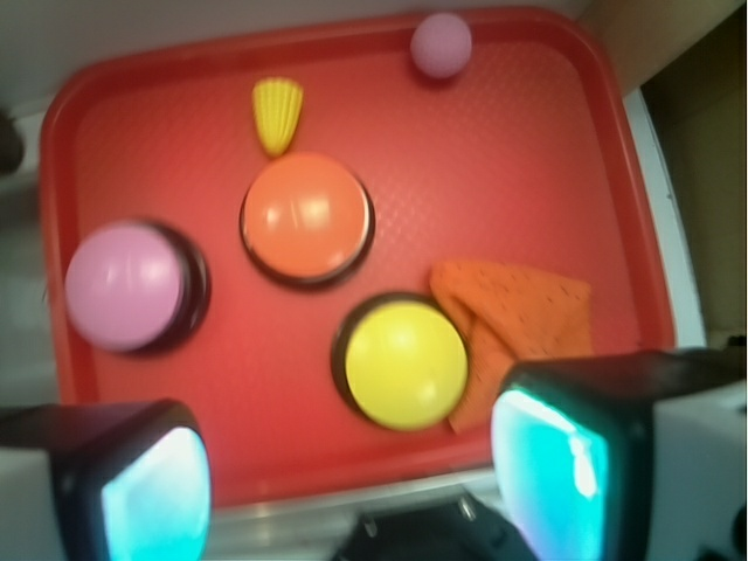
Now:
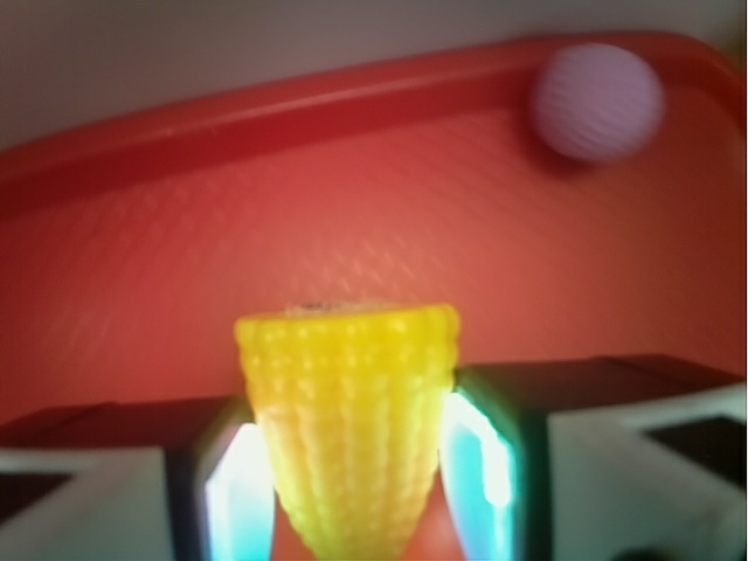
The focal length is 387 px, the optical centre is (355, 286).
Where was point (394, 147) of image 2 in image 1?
[335, 69]
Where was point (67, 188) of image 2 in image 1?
[161, 78]
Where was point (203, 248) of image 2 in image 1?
[229, 113]
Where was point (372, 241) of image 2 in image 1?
[318, 116]
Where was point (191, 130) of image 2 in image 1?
[228, 52]
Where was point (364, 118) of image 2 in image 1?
[319, 52]
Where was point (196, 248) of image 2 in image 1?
[226, 113]
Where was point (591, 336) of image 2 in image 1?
[437, 177]
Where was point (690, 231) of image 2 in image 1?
[513, 128]
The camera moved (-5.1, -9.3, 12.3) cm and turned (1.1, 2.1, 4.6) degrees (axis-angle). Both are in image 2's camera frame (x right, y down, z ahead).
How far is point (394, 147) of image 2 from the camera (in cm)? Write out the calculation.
In image 1: (335, 69)
Lens distortion: small
With the camera's turn undone = (335, 69) rotated by (-1.1, -2.1, -4.6) degrees = (304, 81)
Parallax in x = 304 - 394 = -90 px
Pixels from centre = 304 - 355 = -51 px
Depth = (focal length · move right - pixels from centre · move ahead) / parallax = (387 · (-5.1) - (-51) · 12.3) / (-90) = (-1973.7 - (-627.3)) / (-90) = -1346.4 / (-90) = 15.0 cm
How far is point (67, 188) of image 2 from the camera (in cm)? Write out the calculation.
In image 1: (161, 78)
Lens distortion: too large to triangulate
Depth by eye ≈ 13.4 cm
